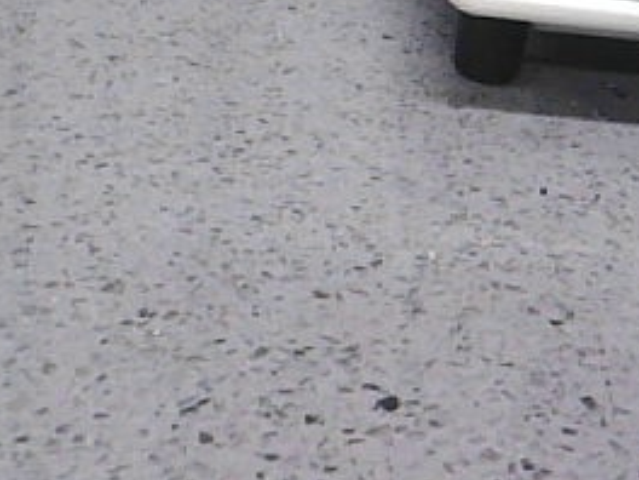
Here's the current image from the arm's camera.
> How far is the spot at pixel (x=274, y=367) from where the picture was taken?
20.6 cm, roughly.
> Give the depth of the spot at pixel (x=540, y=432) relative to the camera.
Roughly 19.6 cm from the viewpoint.
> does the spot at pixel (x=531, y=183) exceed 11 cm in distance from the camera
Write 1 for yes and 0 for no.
1
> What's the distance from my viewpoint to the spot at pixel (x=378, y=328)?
Around 21.7 cm.
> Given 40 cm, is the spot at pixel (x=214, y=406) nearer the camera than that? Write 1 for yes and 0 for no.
1
